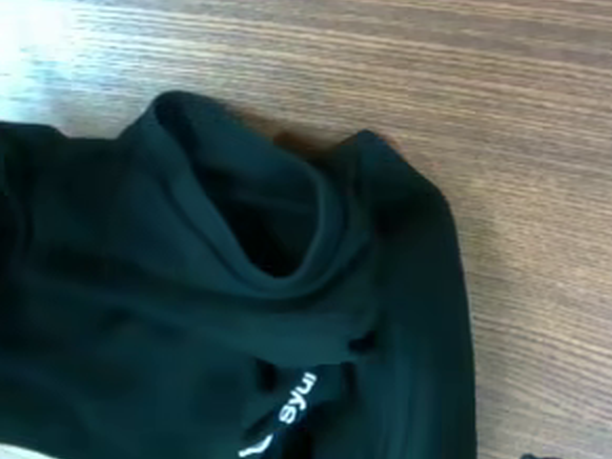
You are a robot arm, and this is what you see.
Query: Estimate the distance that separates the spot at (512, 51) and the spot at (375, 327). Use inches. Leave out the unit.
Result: 5.1
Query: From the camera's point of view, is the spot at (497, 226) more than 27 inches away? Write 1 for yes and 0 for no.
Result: 0
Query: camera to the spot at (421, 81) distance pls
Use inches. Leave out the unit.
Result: 12.2
